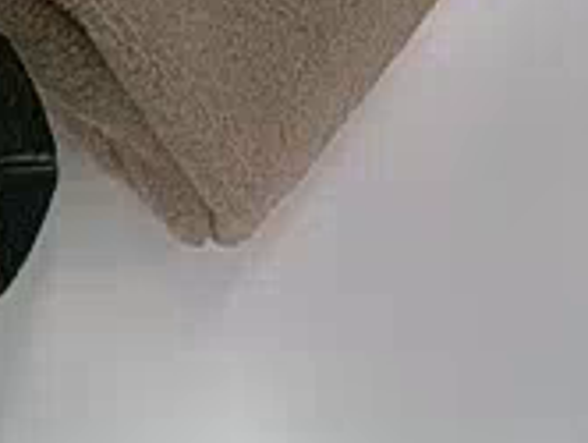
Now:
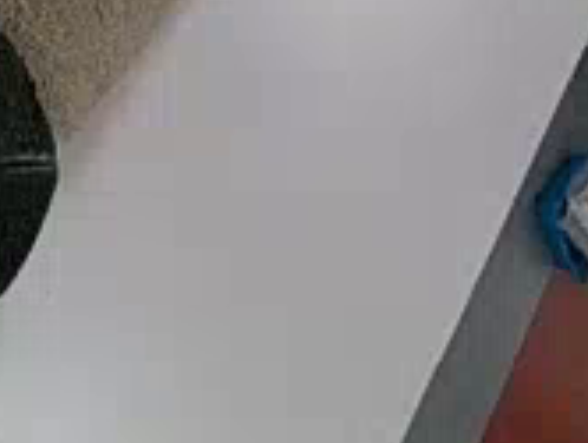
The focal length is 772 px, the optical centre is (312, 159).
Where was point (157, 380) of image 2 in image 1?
[431, 325]
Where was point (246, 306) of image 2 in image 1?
[490, 252]
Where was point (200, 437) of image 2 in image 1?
[470, 373]
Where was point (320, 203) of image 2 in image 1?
[535, 152]
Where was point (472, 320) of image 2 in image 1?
out of view
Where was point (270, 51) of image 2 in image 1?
[477, 22]
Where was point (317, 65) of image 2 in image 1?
[514, 29]
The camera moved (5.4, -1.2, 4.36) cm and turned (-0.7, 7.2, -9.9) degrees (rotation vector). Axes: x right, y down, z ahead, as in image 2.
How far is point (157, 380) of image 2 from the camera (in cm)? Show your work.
Same point in image 1: (431, 325)
Lens distortion: small
Without the rotation = (431, 325) rotated by (0.7, -7.2, 9.9) degrees = (304, 323)
Disparity in x = 304 - 157 = 147 px
Pixels from centre = 304 - 312 = -8 px
Depth = (focal length * move right - pixels from centre * move ahead) / disparity = (772 * 5.4 - (-8) * 4.36) / 147 = (4168.8 - (-34.88)) / 147 = 4203.68 / 147 = 28.6 cm
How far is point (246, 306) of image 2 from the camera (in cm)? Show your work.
Same point in image 1: (490, 252)
Lens distortion: small
Without the rotation = (490, 252) rotated by (0.7, -7.2, 9.9) degrees = (373, 261)
Disparity in x = 373 - 246 = 127 px
Pixels from centre = 373 - 312 = 61 px
Depth = (focal length * move right - pixels from centre * move ahead) / disparity = (772 * 5.4 - 61 * 4.36) / 127 = (4168.8 - 265.96) / 127 = 3902.84 / 127 = 30.7 cm
